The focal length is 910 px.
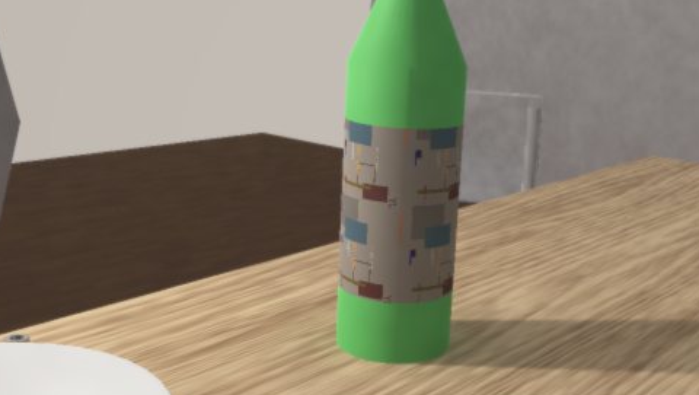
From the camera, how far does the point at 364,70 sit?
1.794 ft

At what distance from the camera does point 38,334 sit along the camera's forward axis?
1.996 ft

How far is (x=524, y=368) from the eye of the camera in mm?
577

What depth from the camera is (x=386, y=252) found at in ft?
1.844

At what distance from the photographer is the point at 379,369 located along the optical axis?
569mm

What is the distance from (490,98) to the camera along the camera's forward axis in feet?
7.236

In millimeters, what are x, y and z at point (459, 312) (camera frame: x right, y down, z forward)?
(81, 85, 671)

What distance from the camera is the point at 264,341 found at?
0.607 meters

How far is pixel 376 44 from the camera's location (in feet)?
1.786

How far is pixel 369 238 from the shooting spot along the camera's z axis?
0.565m
